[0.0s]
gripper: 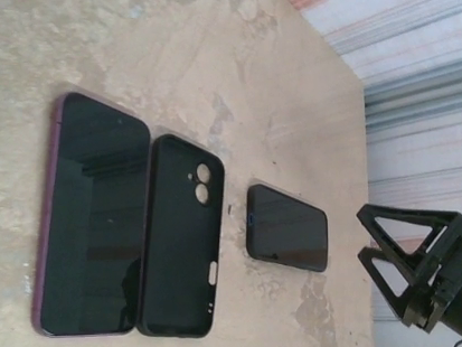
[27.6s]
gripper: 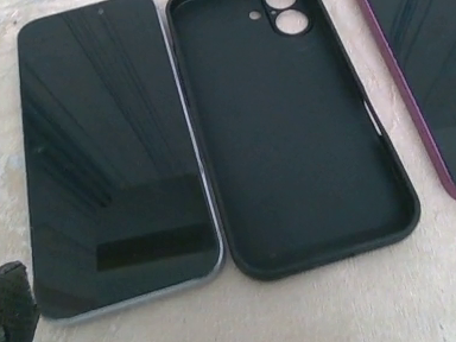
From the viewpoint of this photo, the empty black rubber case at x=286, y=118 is 20.0 centimetres away.
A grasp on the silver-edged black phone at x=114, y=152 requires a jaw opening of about 6.9 centimetres.
